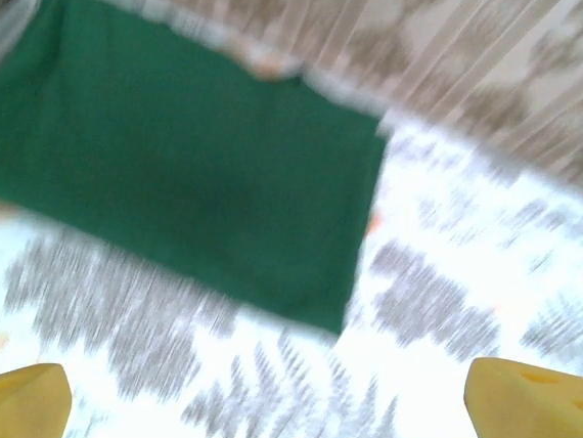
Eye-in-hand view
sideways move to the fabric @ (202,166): left by 1.8 inches
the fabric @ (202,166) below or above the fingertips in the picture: above
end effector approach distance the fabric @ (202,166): 9.0 inches
